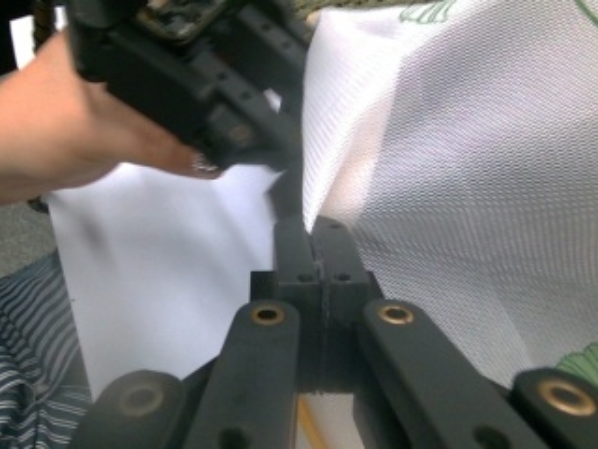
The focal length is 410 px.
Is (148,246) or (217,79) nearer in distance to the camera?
(217,79)

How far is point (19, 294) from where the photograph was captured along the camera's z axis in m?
0.37

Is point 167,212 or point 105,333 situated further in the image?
point 167,212

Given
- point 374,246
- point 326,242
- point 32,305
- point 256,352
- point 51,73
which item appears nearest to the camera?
point 256,352

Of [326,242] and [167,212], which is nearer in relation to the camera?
[326,242]

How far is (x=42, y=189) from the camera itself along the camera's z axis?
0.684 feet

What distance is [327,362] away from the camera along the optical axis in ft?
0.27

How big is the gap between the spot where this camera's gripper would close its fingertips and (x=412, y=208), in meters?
0.03

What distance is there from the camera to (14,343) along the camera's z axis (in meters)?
0.34

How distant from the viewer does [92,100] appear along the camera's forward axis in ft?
0.52

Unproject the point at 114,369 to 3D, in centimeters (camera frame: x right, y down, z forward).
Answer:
(-11.3, 8.9, 24.0)

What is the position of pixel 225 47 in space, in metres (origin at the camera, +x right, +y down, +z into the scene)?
(-0.029, -0.070, 0.158)

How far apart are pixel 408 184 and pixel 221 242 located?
0.19 metres

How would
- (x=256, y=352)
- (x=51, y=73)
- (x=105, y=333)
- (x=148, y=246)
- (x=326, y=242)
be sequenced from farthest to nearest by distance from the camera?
(x=148, y=246) > (x=105, y=333) > (x=51, y=73) > (x=326, y=242) > (x=256, y=352)

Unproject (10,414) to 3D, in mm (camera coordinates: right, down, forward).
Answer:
(-206, 136, 274)

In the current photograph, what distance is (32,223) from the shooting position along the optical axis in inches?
43.79

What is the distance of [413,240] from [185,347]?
0.17m

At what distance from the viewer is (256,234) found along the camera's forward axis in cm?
28.5

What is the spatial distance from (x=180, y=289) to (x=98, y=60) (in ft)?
0.56

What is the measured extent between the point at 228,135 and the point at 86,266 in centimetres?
20.1

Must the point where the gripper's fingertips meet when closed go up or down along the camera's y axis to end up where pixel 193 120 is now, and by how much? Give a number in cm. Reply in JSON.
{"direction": "up", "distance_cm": 4.1}

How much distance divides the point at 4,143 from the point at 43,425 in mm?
230

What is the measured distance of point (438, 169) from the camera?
11.6cm

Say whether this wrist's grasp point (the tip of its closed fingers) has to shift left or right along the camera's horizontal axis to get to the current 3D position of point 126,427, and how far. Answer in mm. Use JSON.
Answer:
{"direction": "left", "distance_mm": 22}

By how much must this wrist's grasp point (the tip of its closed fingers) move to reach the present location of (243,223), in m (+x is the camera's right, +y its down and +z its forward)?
(-0.041, -0.007, 0.178)

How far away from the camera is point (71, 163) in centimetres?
18.1

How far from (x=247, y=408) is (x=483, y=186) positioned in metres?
0.09
